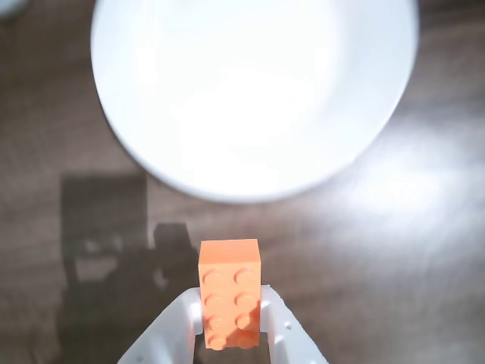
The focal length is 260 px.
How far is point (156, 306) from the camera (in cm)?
18.0
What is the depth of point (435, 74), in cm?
16.9
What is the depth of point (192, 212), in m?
0.185
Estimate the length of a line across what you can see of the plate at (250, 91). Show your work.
Physical size ≈ 18.0 cm
Edge pixels: (100, 101), (398, 101)
Apparent size = 398 − 100 = 298 px
